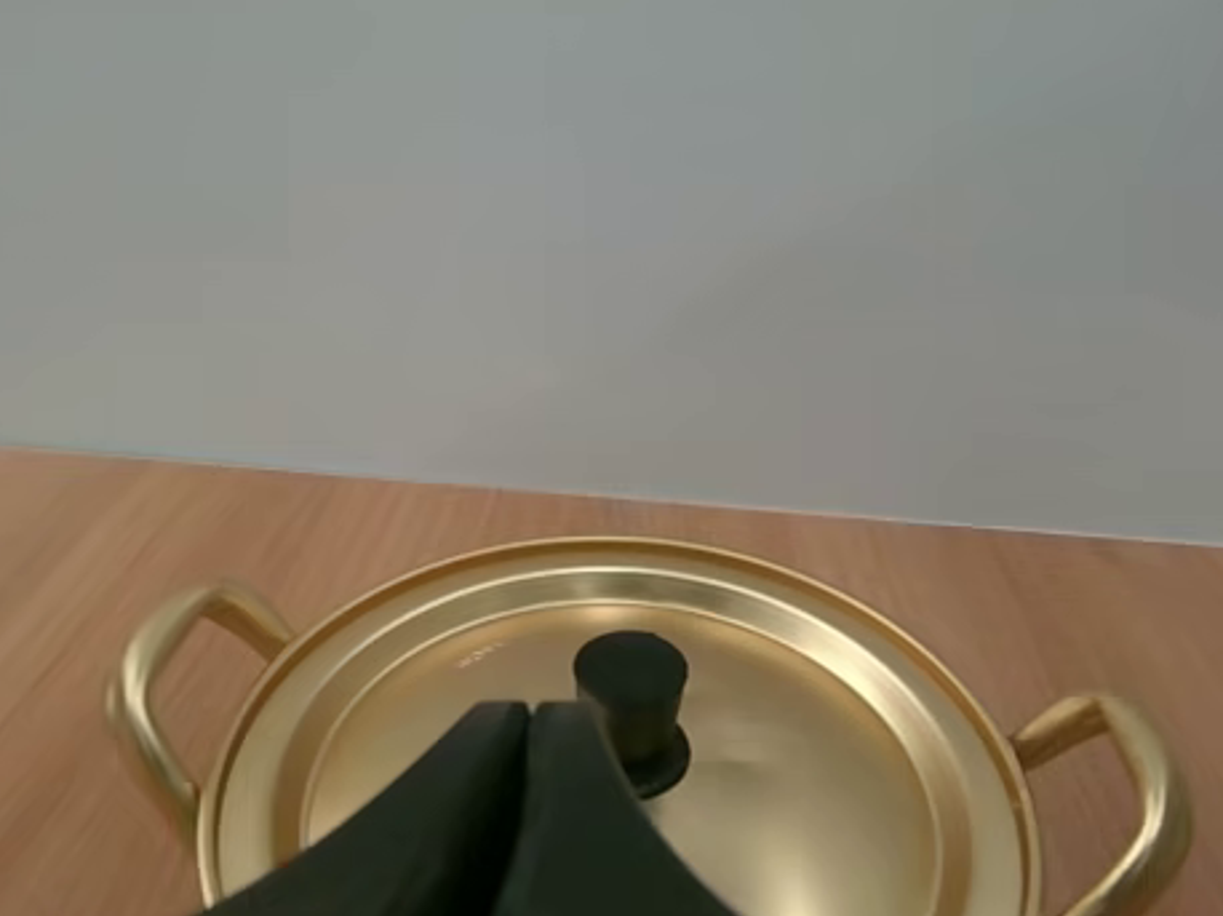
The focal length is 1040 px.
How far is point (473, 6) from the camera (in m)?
0.350
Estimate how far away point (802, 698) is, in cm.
25.2
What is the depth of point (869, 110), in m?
0.363
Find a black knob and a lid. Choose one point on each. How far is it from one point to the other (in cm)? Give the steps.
Black knob: at (634, 671), depth ≈ 21.7 cm
Lid: at (847, 802), depth ≈ 22.3 cm
Difference in the image plane ≈ 5.4 cm
Depth difference = 22.3 − 21.7 = 0.6 cm
Straight-line distance = √(difference in the image plane² + depth difference²) = √(5.4² + 0.6²) = 5.4 cm
